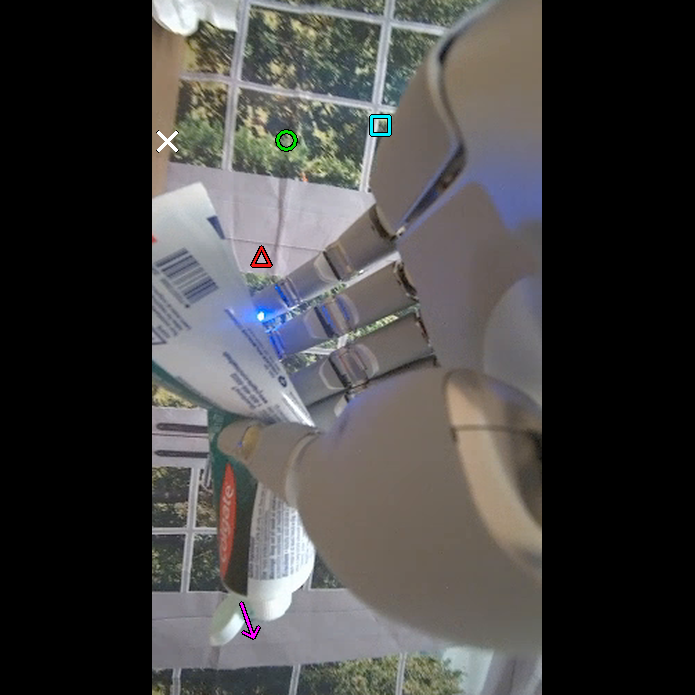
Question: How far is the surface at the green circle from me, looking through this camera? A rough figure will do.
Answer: Around 46 centimetres

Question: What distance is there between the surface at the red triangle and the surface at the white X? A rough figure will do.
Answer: Around 19 centimetres

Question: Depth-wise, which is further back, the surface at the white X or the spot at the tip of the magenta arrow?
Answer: The spot at the tip of the magenta arrow

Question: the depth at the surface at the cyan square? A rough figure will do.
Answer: Around 47 centimetres

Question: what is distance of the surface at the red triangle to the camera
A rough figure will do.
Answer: Around 48 centimetres

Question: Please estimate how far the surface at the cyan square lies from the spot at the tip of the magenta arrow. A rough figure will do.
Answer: Around 90 centimetres

